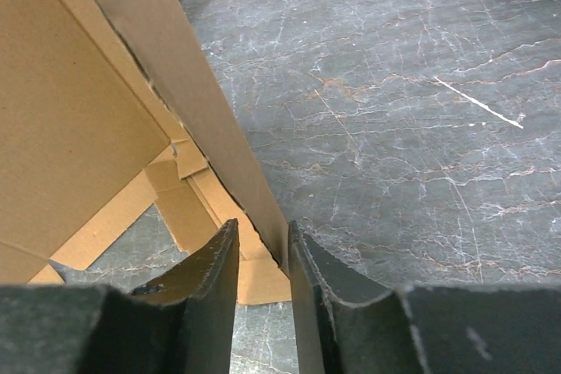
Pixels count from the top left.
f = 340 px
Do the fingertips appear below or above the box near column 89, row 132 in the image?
In the image, the fingertips are below the box near column 89, row 132.
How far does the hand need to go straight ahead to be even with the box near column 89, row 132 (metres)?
0.082 metres from the fingertips.
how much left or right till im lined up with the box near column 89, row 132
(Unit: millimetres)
112 millimetres left or so.
